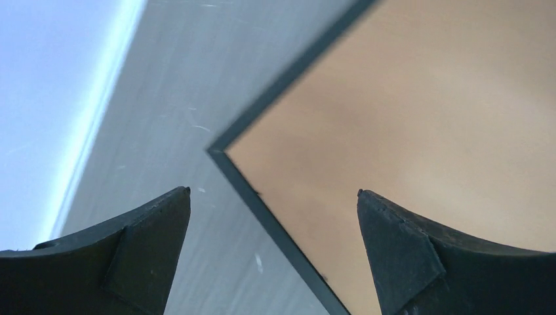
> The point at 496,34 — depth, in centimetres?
About 26.4 cm from the camera.
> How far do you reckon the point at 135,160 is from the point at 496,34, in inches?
That's roughly 18.2 in.
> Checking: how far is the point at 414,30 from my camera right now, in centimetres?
About 28.2 cm.
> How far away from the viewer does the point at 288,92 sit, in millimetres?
Around 324 mm.
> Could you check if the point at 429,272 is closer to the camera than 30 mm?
no
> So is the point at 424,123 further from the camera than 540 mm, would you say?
no
